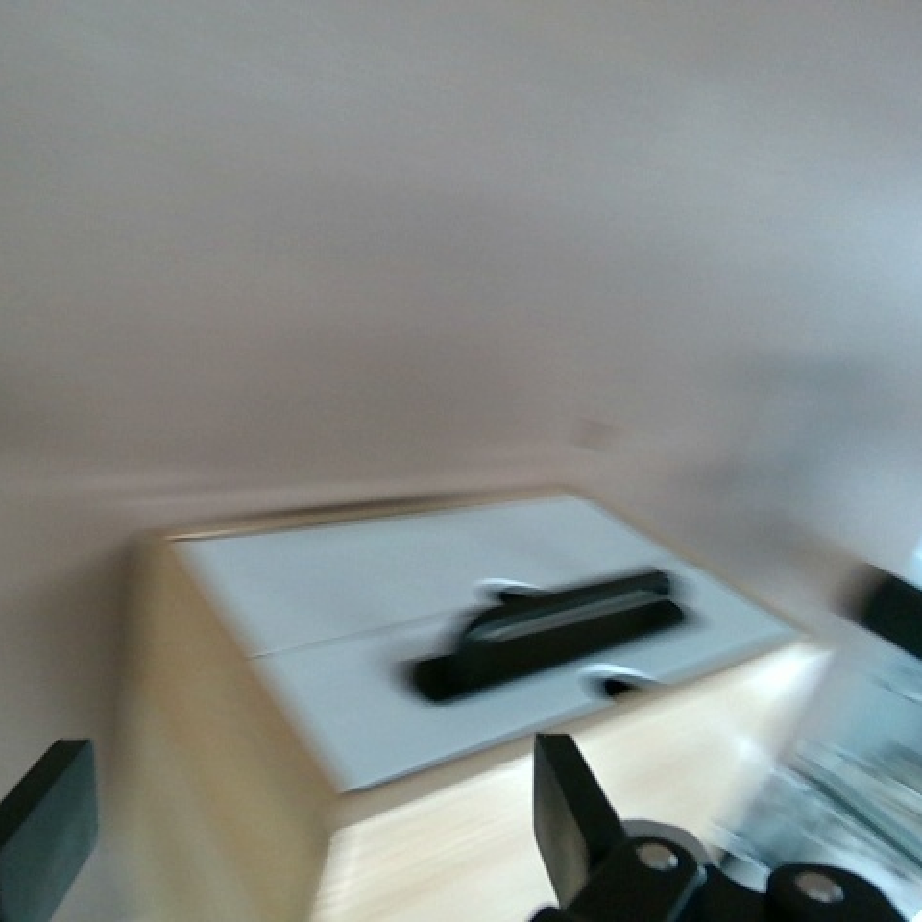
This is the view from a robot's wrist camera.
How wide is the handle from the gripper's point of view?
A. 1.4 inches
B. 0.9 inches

A. 1.4 inches

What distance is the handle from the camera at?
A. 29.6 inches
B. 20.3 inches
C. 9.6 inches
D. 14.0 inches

D. 14.0 inches

